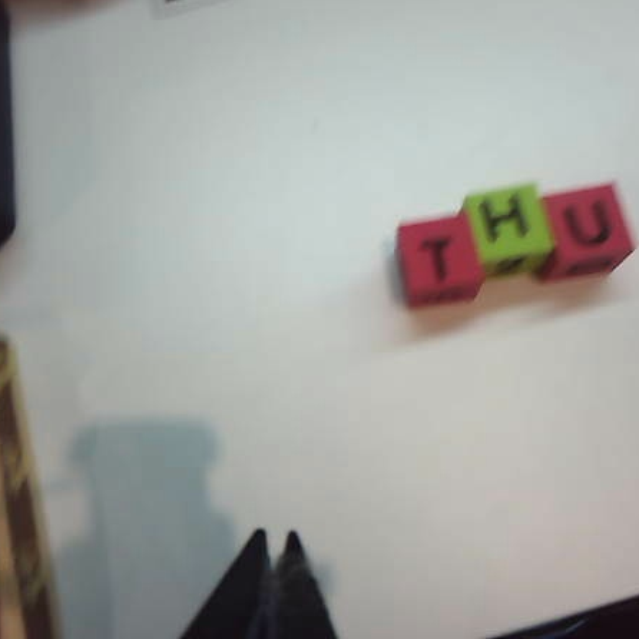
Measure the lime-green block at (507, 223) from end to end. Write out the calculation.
Real size ~ 5.9 cm
Opposite edges: (498, 190), (521, 271)
Size in the image = sqrt((521 - 498)**2 + (271 - 190)**2) = 84 px
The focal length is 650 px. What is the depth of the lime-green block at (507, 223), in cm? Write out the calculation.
Depth = focal length * real size / size in the image = 650 * 5.9 / 84 = 45.7 cm
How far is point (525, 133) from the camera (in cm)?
51.4
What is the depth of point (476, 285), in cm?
44.3
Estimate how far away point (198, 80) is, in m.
0.551
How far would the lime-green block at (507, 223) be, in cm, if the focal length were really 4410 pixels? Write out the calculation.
Depth = focal length * real size / size in the image = 4410 * 5.9 / 84 = 309.8 cm
